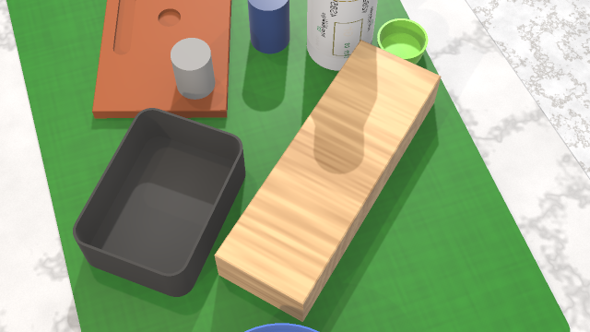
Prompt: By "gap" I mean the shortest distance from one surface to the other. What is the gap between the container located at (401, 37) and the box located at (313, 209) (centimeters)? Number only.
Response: 1

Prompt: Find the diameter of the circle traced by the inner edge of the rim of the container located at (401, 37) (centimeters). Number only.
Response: 3

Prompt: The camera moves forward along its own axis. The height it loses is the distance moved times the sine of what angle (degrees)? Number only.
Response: 61

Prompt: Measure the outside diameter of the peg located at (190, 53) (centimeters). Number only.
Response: 3

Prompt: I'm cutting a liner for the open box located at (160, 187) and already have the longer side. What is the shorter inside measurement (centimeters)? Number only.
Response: 7

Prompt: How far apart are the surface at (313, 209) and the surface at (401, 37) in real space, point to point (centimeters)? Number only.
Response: 17

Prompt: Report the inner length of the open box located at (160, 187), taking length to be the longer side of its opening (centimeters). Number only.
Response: 10

